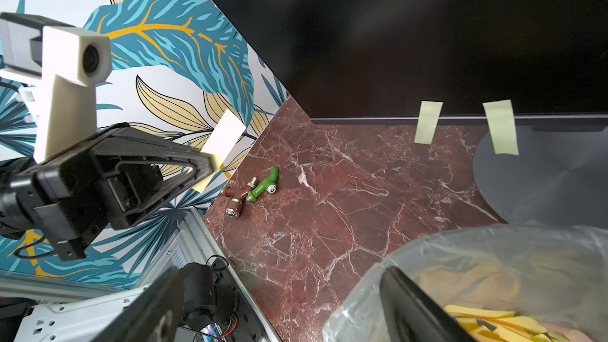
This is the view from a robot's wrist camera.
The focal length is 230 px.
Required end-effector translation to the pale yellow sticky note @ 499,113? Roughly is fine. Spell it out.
right by twenty-one centimetres; up by one centimetre; forward by fifteen centimetres
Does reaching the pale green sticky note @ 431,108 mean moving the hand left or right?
right
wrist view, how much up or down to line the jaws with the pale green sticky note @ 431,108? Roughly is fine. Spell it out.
up by one centimetre
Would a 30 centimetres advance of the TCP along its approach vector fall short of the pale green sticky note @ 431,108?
nope
